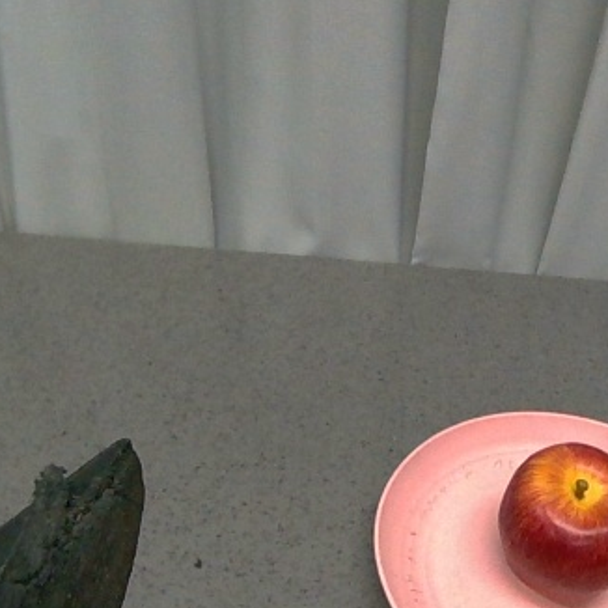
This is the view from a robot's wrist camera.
Turn this picture through a half turn: is the apple then on the left or right of it?
Answer:
Left.
Which vertical edge of the picture, left or right, is nearest to the apple?
Answer:
Right.
